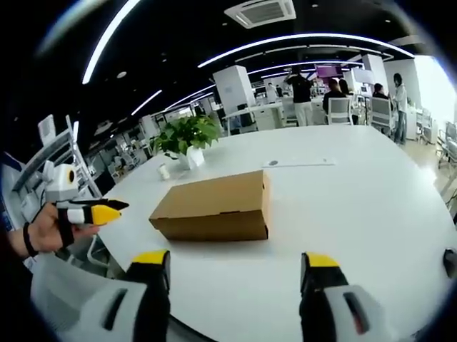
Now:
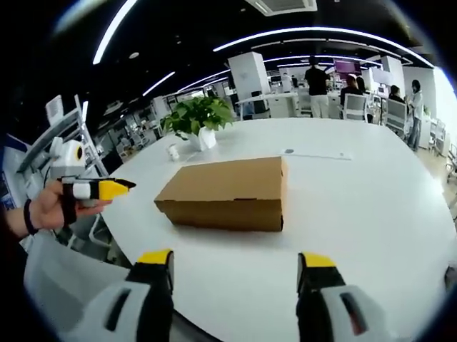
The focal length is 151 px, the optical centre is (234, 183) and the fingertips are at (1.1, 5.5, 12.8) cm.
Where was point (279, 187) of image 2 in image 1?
[261, 198]
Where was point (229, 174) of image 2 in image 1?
[215, 190]
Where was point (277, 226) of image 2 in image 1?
[263, 234]
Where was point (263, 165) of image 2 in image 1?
[247, 179]
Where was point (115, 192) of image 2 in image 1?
[108, 216]
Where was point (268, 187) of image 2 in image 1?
[250, 199]
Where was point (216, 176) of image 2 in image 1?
[204, 193]
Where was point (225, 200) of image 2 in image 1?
[213, 214]
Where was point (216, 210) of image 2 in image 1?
[206, 224]
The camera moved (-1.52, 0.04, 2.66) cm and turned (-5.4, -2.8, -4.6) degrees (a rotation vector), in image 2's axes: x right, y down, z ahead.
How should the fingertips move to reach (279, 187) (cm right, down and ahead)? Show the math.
In image 1: (261, 198)
Lens distortion: too large to triangulate
Depth by eye ≈ 25.5 cm
Right of the camera ≈ 7.8 cm
Down from the camera ≈ 0.7 cm
From the fingertips = (right, down, depth) - fingertips = (7.8, 0.7, 25.5) - (1.1, 5.5, 12.8) = (6.7, -4.8, 12.7) cm
Would the fingertips close on that exact spot? no
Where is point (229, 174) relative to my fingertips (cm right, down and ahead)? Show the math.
In image 1: (215, 190)
Lens distortion: small
With the camera's turn undone = (215, 190) rotated by (5.4, 2.8, 4.6) degrees = (223, 175)
Shift in x = 223 - 229 = -6 px, too small to triangulate
Depth by eye ≈ 33.6 cm
Right of the camera = (x - centre x) · depth / focal length = (229 - 234) · 33.6 / 151 = -1.1 cm
Down from the camera = (y - centre y) · depth / focal length = (174 - 183) · 33.6 / 151 = -2.0 cm
From the fingertips = (right, down, depth) - fingertips = (-1.1, -2.0, 33.6) - (1.1, 5.5, 12.8) = (-2.2, -7.5, 20.8) cm
Would the fingertips close on that exact spot? no
